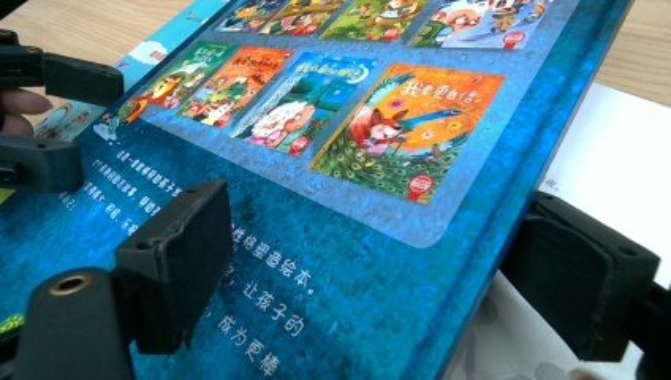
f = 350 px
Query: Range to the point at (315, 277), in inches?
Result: 3.3 in.
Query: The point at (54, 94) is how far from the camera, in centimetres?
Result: 19.8 cm.
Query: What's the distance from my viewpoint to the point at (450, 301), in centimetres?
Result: 7.0 cm.
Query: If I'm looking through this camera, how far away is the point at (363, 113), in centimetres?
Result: 11.4 cm.
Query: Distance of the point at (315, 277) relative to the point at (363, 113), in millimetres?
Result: 58 mm.
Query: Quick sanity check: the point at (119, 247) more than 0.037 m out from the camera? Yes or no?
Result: Yes.
